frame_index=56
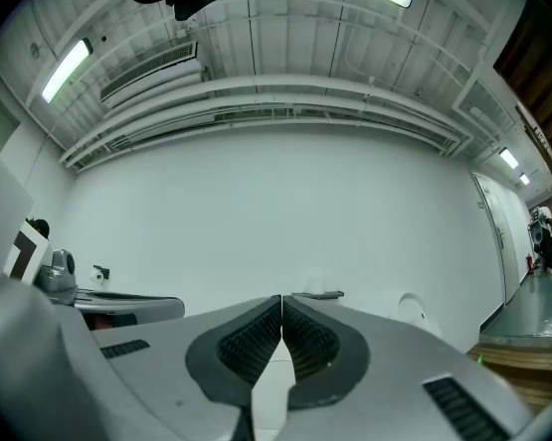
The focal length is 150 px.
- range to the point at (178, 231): 104.4cm
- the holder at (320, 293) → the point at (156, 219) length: 138.6cm
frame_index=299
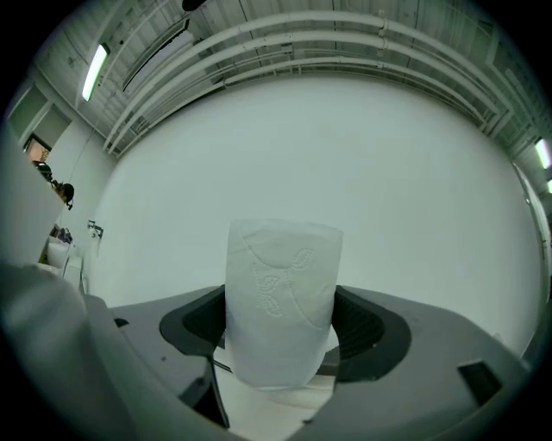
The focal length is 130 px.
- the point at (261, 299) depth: 7.6cm
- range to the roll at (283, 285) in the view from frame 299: 7.6cm
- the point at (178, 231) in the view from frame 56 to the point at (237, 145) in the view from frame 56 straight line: 93.5cm
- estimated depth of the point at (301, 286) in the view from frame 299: 7.6cm
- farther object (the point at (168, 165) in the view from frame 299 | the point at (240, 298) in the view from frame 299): The point at (168, 165) in the view from frame 299
